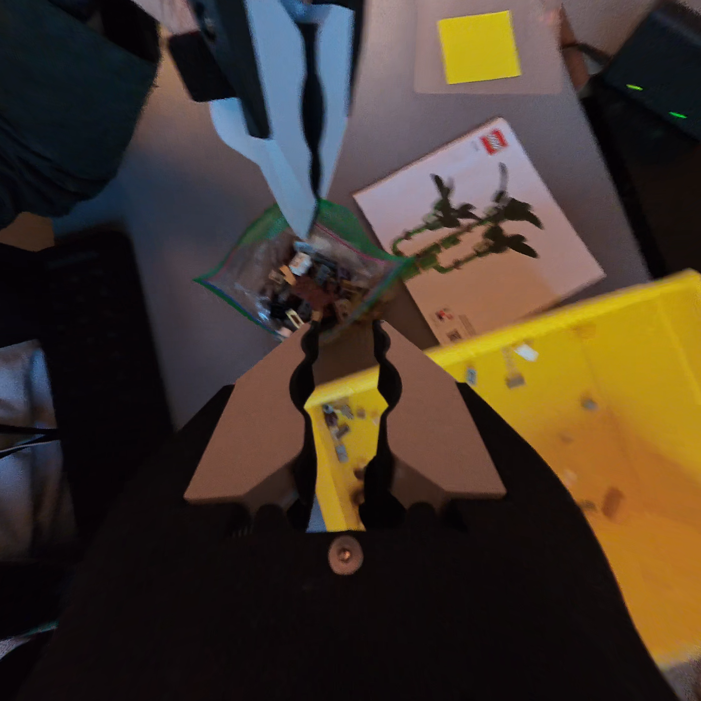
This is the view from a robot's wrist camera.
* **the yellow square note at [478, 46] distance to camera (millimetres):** 322
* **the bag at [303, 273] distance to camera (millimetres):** 252
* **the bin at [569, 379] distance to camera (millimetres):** 286
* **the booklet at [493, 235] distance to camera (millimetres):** 302
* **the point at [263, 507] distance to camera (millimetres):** 60
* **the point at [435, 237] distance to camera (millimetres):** 303
